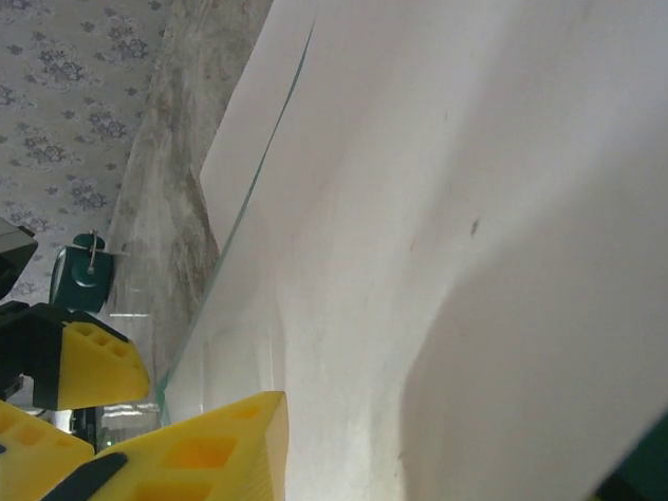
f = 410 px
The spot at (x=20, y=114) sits 531 millimetres from the camera.
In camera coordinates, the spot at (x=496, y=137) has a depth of 110 millimetres.
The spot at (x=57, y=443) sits 184 millimetres from the camera.
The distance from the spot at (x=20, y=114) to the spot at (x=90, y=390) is 459 millimetres.
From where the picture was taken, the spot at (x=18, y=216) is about 590 millimetres away.
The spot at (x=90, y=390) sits 253 millimetres from the camera.
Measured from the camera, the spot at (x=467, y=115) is 118 millimetres away.
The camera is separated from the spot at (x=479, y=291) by 107 millimetres.
